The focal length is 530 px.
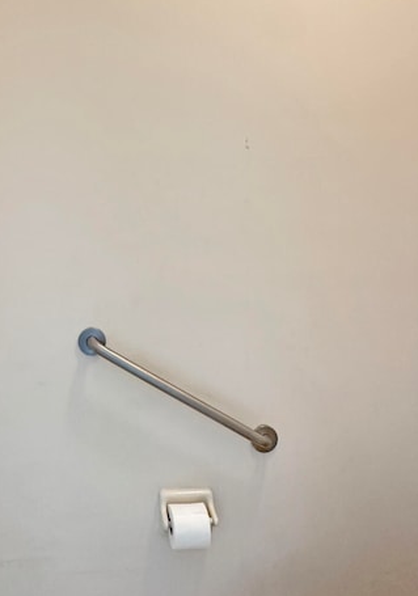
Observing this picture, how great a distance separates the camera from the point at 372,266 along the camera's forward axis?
5.23ft

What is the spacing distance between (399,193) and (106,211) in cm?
83

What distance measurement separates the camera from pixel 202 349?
1.51 metres

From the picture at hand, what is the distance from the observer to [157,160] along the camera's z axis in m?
1.41

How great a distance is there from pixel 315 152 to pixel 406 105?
0.30 metres

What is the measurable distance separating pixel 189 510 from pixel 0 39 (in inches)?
52.4

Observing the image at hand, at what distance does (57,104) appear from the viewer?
1.33 meters

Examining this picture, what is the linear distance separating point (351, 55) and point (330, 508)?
1284 millimetres

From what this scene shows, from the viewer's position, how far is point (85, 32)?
1.32m

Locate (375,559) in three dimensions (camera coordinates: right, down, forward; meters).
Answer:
(0.46, 0.73, 1.71)

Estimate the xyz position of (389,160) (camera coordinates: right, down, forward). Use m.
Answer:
(0.51, -0.40, 1.56)

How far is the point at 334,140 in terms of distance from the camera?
1518 mm

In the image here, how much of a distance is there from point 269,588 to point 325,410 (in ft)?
1.73

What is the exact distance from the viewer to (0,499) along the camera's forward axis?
1.45 metres

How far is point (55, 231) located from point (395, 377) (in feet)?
3.44

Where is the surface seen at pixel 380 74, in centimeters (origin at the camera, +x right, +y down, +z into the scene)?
(48, -64, 152)

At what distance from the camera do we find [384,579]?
5.65ft

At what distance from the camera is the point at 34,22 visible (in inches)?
50.7
